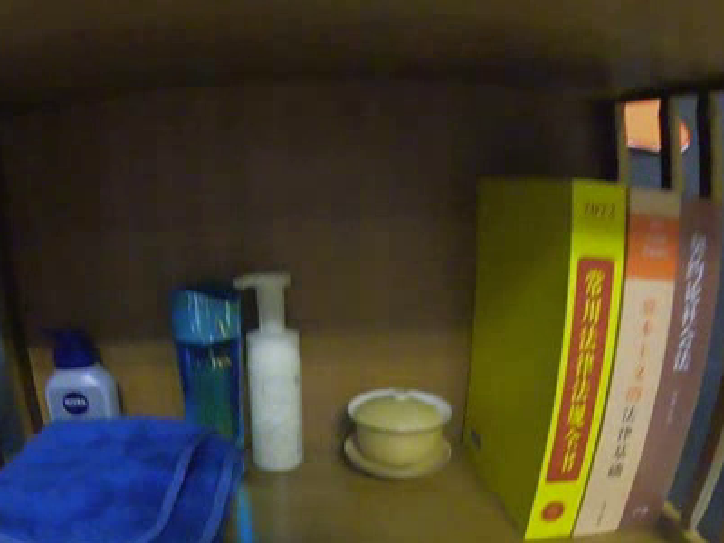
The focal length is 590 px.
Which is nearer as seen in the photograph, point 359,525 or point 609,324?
point 609,324

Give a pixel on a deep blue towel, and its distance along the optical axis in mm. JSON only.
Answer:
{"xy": [98, 514], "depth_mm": 293}

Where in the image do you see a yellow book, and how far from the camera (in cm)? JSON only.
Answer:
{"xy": [542, 353], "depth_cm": 38.5}

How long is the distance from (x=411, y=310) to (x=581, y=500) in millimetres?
234

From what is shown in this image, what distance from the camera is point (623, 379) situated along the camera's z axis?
363 millimetres

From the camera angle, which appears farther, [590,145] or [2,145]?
[590,145]

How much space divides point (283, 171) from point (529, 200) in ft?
0.67

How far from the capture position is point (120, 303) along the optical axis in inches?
19.55

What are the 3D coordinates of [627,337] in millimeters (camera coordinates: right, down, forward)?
(173, 39, 358)

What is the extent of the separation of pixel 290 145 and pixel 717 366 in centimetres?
38.3

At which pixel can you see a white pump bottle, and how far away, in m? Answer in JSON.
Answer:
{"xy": [274, 379], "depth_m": 0.478}

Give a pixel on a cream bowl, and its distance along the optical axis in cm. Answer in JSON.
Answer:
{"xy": [400, 424], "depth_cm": 45.3}

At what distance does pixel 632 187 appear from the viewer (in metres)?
0.34

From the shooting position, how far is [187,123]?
18.81 inches

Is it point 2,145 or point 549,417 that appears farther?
point 2,145

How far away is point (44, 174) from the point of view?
46.8cm

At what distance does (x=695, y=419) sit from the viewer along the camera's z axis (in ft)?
1.26

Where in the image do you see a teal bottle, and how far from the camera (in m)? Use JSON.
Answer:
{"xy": [209, 353], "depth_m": 0.444}

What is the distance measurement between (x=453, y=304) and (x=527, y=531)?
0.23 metres

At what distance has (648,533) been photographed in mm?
378

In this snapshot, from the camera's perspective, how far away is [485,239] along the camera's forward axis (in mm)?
492

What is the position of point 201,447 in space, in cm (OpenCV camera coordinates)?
(-10.7, 13.4, 36.9)
